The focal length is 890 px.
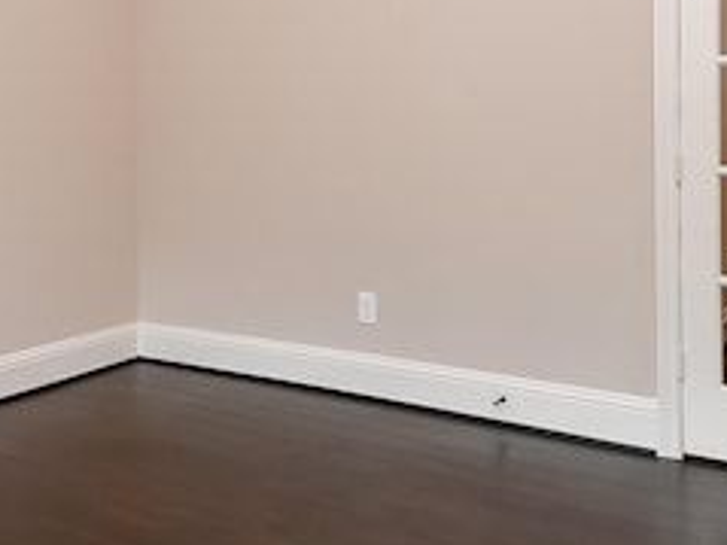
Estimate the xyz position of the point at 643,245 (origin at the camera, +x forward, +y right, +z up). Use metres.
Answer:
(3.16, 0.91, 0.11)

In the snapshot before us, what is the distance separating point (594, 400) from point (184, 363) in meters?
1.85

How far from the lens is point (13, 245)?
360cm

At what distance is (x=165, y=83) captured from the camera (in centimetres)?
408

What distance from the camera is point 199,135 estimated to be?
4037mm

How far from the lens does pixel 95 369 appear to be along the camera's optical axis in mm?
4074

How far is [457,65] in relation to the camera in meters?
3.39

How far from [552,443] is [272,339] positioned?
1.26m

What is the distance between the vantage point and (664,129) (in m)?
3.06

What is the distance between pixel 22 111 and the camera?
11.7 ft

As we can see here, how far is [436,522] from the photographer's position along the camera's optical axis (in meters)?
2.65

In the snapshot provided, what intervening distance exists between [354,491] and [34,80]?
2.14 m

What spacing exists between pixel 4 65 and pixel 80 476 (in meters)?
1.71

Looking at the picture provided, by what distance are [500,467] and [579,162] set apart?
3.49 ft

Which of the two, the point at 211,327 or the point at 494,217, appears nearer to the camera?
the point at 494,217

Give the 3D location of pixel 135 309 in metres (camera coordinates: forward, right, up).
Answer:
(4.31, -1.13, -0.17)

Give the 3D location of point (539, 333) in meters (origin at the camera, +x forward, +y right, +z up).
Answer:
(3.39, 0.61, -0.20)

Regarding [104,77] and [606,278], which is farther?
[104,77]

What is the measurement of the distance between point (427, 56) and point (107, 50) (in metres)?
1.55

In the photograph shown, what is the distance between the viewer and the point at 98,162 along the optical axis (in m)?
4.00
